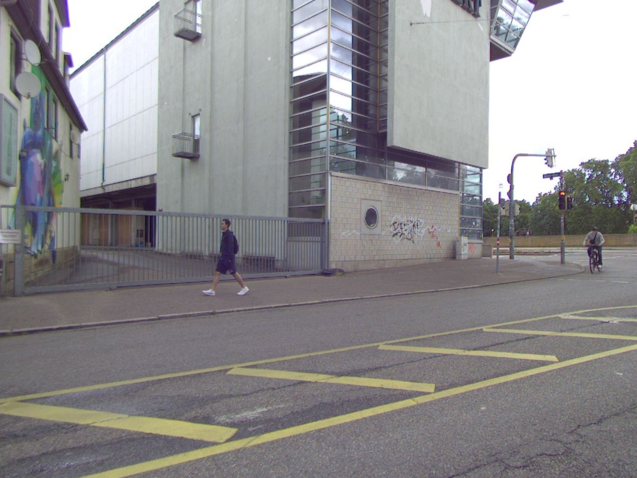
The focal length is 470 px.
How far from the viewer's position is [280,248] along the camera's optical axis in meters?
19.1

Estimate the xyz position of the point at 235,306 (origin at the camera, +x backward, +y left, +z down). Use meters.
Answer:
(-9.85, 1.74, 1.35)

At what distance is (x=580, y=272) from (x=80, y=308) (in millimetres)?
15235

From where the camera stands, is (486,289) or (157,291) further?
(486,289)

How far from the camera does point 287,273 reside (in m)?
16.0

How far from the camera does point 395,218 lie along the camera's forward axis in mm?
20523

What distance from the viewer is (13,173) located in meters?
12.4

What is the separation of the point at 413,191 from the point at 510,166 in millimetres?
8131

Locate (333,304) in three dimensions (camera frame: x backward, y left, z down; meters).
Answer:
(-9.91, -0.33, 1.33)

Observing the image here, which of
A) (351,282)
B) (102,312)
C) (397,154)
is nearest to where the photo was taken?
(102,312)

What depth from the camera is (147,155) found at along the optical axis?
3225cm

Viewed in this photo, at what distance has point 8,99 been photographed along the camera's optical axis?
458 inches

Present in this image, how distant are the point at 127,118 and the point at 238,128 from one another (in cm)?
1756

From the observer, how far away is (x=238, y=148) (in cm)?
2135

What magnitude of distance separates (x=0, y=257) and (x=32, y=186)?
4.21m

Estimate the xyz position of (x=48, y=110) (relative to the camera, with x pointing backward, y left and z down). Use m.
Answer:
(-16.89, 9.68, -4.42)

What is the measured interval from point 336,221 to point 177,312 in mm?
9642

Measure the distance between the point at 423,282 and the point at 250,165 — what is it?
10431mm

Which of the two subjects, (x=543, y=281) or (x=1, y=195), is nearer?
(x=1, y=195)

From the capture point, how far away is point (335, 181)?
17865 millimetres

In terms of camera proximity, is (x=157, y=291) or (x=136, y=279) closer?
(x=157, y=291)

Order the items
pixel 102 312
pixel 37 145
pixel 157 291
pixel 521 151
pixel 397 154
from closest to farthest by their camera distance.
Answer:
pixel 102 312, pixel 157 291, pixel 37 145, pixel 397 154, pixel 521 151

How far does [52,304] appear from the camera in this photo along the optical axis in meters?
9.50
